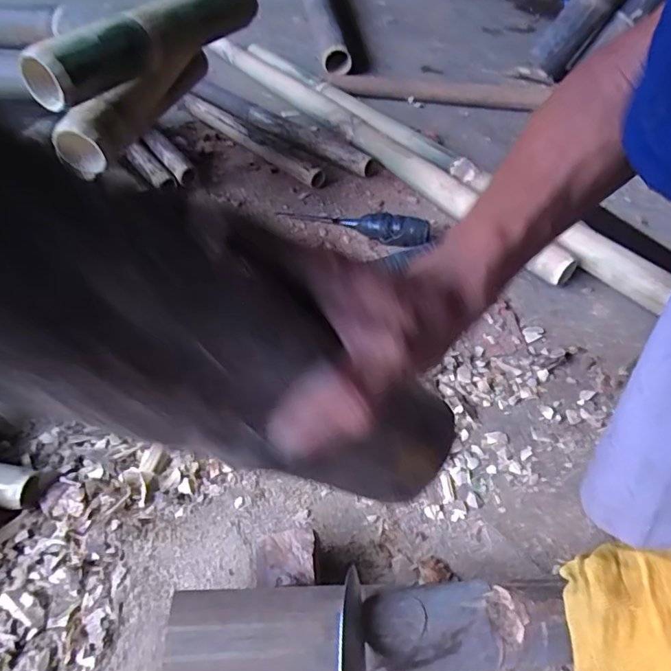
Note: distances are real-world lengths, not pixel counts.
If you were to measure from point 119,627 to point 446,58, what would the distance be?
1.061m

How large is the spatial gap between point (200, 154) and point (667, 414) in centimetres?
67.1

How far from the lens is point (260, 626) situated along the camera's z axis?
31.9cm

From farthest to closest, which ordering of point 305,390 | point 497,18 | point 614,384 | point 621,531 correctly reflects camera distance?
point 497,18, point 614,384, point 621,531, point 305,390

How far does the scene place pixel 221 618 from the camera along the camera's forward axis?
1.045ft

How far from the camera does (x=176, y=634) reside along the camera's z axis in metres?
0.309

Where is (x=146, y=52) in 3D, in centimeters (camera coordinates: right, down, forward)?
(-17.6, -26.5, 47.0)

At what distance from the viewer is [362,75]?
0.913 metres

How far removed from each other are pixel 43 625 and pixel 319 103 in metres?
0.747

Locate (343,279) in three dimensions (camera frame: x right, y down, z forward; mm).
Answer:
(3, -22, 198)

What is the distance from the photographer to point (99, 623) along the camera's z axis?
373 millimetres

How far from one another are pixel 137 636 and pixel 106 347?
32.9cm

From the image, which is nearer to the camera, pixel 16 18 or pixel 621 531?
pixel 621 531

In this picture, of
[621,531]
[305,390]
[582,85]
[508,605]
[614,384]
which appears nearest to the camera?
[305,390]

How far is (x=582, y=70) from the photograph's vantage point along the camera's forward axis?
30.1 cm

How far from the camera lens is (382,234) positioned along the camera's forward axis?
0.626 meters

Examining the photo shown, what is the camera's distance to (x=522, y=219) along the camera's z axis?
0.252 metres

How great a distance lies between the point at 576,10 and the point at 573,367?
0.685 m

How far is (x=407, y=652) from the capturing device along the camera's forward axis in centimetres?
33.0

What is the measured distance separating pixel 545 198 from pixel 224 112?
2.177 feet

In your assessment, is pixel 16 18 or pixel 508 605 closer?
pixel 508 605

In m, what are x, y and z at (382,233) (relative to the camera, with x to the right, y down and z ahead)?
(0.058, -0.125, 0.625)

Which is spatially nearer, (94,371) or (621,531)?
(94,371)
